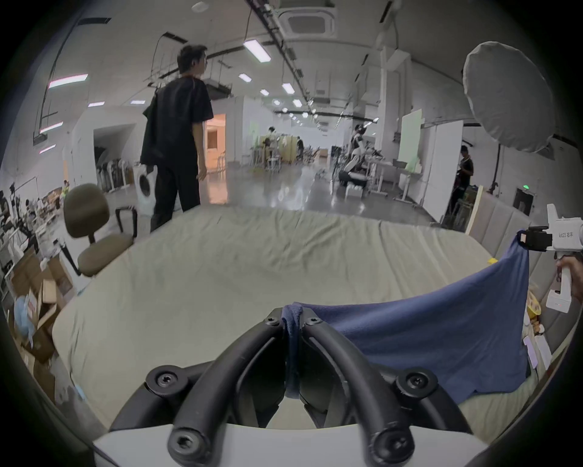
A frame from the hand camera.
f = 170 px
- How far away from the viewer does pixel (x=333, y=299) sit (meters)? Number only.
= 0.43
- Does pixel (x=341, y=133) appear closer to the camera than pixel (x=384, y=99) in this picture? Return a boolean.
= False
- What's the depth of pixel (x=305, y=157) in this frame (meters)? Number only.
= 6.51
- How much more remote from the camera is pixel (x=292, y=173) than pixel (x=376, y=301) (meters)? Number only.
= 4.84
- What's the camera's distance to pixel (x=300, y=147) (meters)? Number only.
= 6.36
